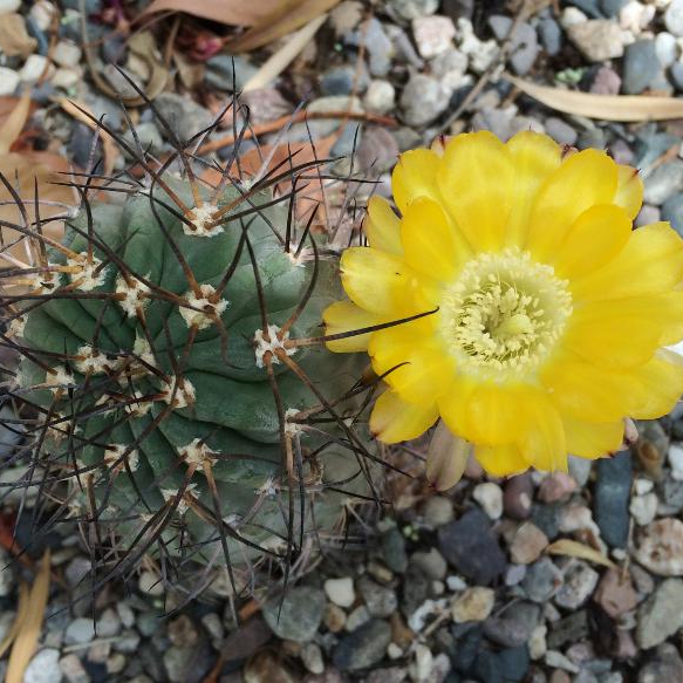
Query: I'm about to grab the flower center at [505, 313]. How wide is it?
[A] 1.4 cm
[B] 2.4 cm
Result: [B]
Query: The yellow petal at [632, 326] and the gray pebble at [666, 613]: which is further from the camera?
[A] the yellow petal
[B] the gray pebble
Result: [B]
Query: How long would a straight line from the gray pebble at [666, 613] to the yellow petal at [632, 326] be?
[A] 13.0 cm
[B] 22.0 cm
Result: [A]
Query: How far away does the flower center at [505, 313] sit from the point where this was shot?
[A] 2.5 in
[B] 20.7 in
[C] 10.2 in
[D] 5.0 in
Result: [C]
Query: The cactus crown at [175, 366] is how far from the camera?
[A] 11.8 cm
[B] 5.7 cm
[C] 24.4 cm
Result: [C]
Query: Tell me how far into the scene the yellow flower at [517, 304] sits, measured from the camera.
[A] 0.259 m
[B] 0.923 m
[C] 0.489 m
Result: [A]
